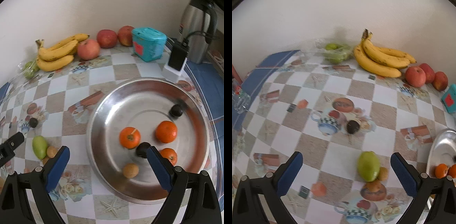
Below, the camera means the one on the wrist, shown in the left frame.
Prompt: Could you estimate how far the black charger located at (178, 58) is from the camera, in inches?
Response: That's 7.2 inches.

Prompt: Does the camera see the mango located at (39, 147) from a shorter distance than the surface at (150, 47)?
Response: Yes.

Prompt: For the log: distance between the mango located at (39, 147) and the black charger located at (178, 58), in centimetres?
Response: They're about 35.4 centimetres apart.

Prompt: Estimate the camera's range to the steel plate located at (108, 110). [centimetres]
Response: Looks like 20.2 centimetres.

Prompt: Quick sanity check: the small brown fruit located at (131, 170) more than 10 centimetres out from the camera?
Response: Yes.

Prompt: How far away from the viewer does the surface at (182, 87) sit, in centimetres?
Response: The surface at (182, 87) sits about 22.2 centimetres away.

